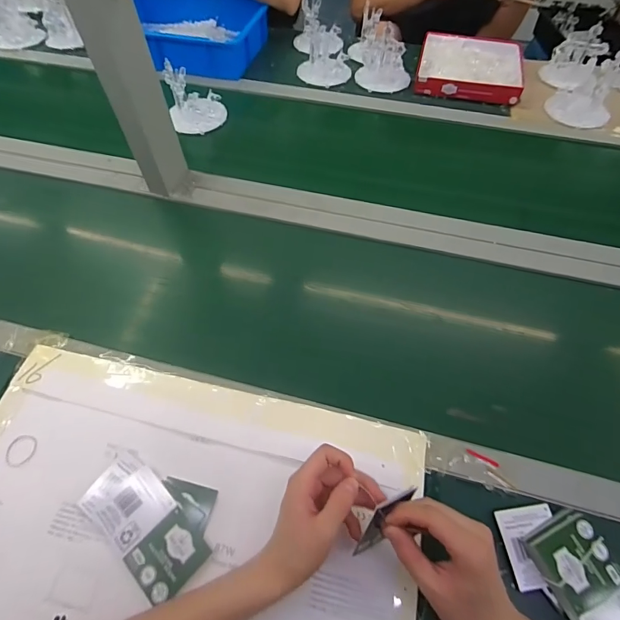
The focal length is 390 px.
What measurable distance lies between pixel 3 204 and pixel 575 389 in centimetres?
189.2

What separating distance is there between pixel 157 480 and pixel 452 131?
102.0 centimetres

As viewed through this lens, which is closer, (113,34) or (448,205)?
(113,34)

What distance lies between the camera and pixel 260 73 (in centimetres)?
94.6

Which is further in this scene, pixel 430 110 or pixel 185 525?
pixel 430 110

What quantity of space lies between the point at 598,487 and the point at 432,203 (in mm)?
894

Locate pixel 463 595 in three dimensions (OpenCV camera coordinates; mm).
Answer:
(125, 231, 327)

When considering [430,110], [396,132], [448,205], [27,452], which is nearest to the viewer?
[27,452]

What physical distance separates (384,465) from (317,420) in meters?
0.095

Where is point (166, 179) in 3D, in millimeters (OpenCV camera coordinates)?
(-264, -241, 709)

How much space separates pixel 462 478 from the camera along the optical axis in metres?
0.463

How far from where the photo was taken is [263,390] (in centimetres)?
51.7

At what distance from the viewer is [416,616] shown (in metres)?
0.399

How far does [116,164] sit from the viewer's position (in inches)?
42.33

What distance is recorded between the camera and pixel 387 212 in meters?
0.750

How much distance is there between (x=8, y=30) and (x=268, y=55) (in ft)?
2.282

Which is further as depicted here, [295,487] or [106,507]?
[106,507]

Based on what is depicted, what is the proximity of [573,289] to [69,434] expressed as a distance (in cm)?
128.3

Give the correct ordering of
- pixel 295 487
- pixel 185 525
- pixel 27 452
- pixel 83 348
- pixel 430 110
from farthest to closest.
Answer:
pixel 430 110 → pixel 83 348 → pixel 27 452 → pixel 185 525 → pixel 295 487

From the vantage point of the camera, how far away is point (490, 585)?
32.3 centimetres

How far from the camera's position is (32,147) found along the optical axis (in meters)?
1.055

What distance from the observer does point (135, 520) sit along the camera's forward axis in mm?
437

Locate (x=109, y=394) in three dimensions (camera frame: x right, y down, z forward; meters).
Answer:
(-0.256, 0.107, 0.506)
